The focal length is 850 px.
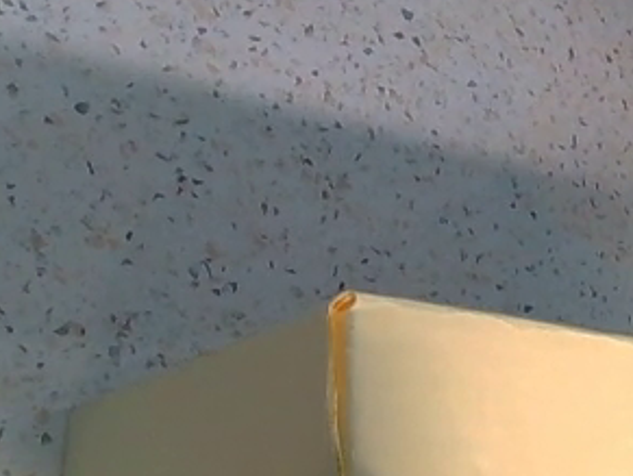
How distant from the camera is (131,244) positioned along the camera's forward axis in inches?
7.55

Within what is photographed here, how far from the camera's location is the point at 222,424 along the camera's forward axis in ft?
0.377

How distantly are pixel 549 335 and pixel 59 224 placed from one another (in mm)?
115

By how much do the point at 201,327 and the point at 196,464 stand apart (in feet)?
0.249

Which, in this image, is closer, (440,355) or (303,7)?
(440,355)

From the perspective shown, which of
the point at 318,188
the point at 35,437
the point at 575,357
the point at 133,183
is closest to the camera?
the point at 575,357

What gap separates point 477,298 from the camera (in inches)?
9.49

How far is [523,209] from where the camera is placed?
26.1 centimetres

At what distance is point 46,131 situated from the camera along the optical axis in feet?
0.620

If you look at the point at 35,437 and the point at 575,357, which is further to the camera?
the point at 35,437

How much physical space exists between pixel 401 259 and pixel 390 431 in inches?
5.45

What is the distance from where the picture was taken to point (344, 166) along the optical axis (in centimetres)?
23.0

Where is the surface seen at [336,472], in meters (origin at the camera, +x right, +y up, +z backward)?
(0.002, -0.025, -0.091)

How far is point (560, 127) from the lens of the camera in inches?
11.10

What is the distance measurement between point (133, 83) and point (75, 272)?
0.050 metres

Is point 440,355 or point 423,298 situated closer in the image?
point 440,355

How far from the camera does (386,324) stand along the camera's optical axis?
9.8cm

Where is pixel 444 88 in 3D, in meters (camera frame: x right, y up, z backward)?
(0.039, 0.046, -0.258)

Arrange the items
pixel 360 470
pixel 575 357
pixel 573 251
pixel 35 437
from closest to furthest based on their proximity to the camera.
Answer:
1. pixel 360 470
2. pixel 575 357
3. pixel 35 437
4. pixel 573 251

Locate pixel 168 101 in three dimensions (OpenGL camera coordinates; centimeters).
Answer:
(-3.6, 3.3, -20.7)

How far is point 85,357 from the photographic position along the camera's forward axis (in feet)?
0.588

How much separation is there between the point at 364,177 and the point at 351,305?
5.25 inches
